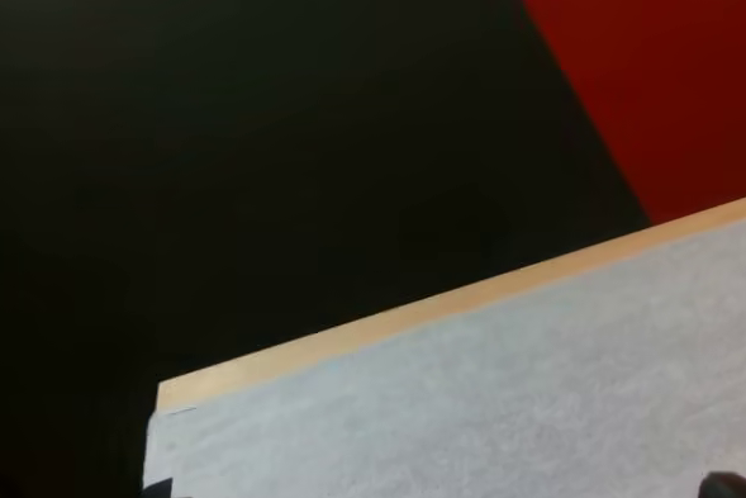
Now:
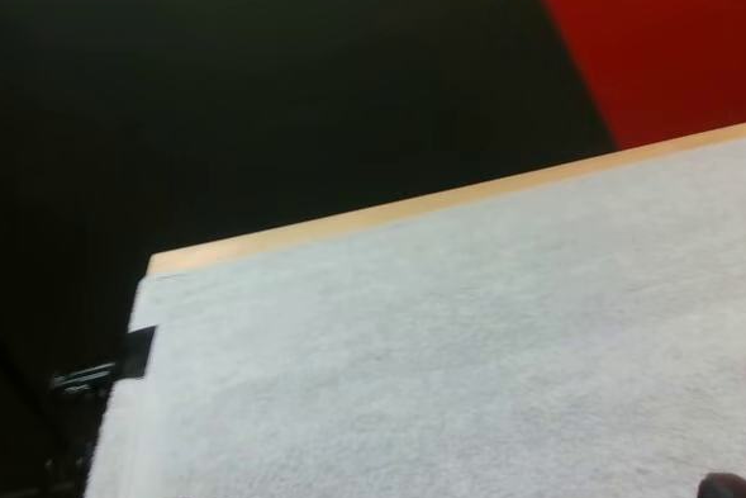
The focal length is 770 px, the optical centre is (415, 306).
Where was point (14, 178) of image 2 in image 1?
[5, 289]
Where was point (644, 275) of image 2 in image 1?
[700, 392]
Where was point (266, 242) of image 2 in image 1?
[280, 362]
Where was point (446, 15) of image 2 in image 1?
[445, 81]
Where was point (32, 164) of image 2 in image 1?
[23, 273]
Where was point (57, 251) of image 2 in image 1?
[58, 357]
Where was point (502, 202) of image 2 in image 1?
[529, 299]
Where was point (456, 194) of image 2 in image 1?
[478, 290]
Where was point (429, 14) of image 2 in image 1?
[428, 82]
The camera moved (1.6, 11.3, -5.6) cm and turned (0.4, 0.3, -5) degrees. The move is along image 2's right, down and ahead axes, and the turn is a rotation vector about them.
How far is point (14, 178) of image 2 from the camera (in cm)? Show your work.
Same point in image 1: (5, 289)
Lens distortion: small
With the camera's turn undone = (5, 289) rotated by (-0.4, -0.3, 5) degrees = (3, 258)
Parallax in y = 258 - 178 = 80 px
Pixels from centre = 258 - 306 = -48 px
Depth = (focal length * move down - pixels from centre * move ahead) / parallax = (770 * 11.3 - (-48) * (-5.6)) / 80 = (8701 - 268.8) / 80 = 8432.2 / 80 = 105.4 cm
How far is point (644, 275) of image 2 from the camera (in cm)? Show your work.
Same point in image 1: (700, 392)
Lens distortion: small
With the camera's turn undone = (700, 392) rotated by (-0.4, -0.3, 5) degrees = (687, 422)
Parallax in y = 422 - 275 = 147 px
Pixels from centre = 422 - 306 = 116 px
Depth = (focal length * move down - pixels from centre * move ahead) / parallax = (770 * 11.3 - 116 * (-5.6)) / 147 = (8701 - (-649.6)) / 147 = 9350.6 / 147 = 63.6 cm
